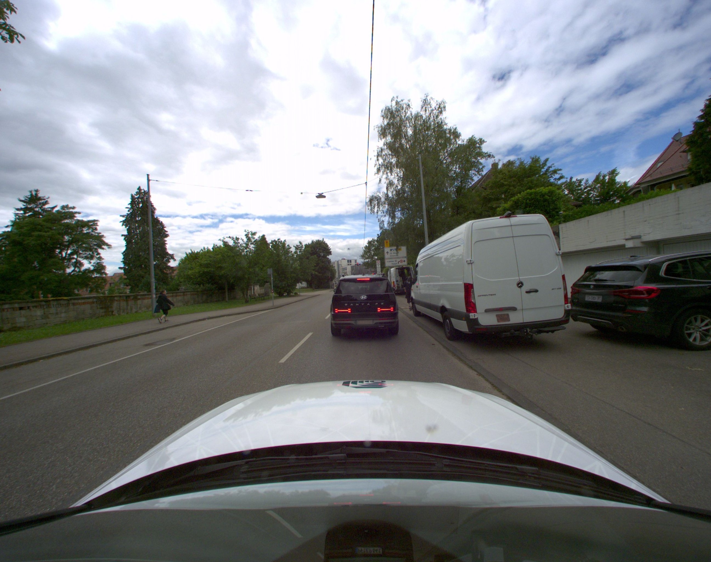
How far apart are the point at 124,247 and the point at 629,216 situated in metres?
60.7

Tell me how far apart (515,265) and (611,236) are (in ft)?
26.3

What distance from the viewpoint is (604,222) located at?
33.0 ft

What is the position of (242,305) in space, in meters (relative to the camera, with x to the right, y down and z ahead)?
(-9.85, 2.13, 22.29)

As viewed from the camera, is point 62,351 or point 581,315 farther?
point 62,351

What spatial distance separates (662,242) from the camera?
8.69m

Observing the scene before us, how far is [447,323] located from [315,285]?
2707 inches

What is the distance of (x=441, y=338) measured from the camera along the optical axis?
659 centimetres

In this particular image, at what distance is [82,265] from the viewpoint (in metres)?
44.1

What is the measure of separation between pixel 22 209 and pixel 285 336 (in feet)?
297

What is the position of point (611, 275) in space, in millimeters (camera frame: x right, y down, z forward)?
(5701, -95, 6051)

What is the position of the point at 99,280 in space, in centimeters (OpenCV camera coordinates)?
(-4452, 23, 4543)

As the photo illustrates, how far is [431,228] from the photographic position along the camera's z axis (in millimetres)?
23446

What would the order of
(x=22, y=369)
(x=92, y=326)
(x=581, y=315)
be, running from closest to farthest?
(x=581, y=315) → (x=22, y=369) → (x=92, y=326)

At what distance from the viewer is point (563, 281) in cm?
512

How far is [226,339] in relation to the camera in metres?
7.90

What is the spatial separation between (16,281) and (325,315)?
5007cm

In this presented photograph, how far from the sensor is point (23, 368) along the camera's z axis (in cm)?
640

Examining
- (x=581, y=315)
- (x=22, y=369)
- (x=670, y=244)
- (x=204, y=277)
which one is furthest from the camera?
(x=204, y=277)

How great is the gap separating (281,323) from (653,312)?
1012cm

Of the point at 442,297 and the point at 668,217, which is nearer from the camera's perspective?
the point at 442,297

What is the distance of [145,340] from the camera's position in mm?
9191
